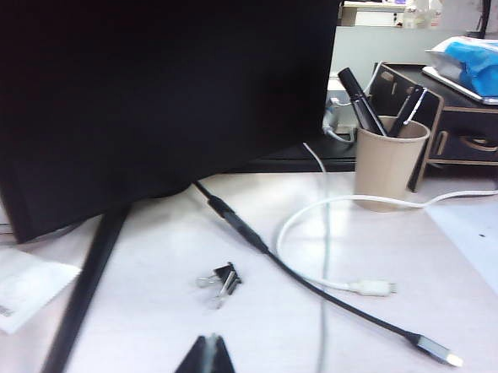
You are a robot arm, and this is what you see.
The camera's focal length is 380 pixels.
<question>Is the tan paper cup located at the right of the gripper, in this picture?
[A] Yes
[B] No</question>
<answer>A</answer>
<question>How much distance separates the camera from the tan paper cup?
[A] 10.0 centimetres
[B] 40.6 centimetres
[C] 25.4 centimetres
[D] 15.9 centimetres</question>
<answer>B</answer>
